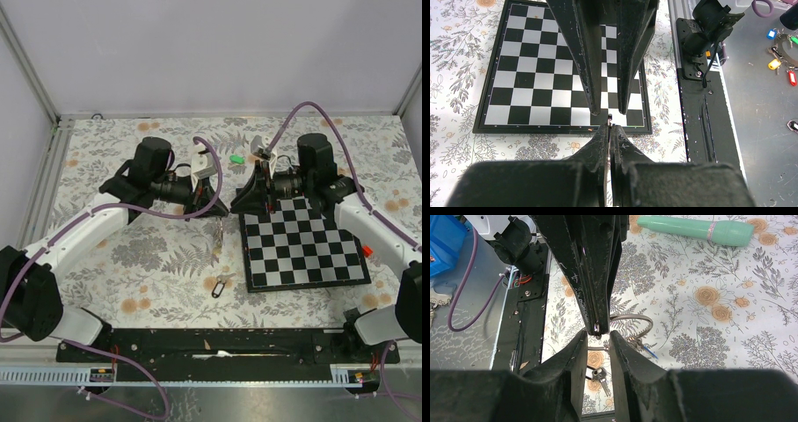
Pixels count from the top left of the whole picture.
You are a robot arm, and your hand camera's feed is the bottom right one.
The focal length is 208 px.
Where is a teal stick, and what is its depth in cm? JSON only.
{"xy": [701, 229], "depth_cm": 40.4}
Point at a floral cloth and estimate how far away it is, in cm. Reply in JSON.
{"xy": [706, 335], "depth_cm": 34.3}
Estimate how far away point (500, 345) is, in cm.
47.5
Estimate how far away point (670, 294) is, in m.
0.398
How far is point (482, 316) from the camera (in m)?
0.543
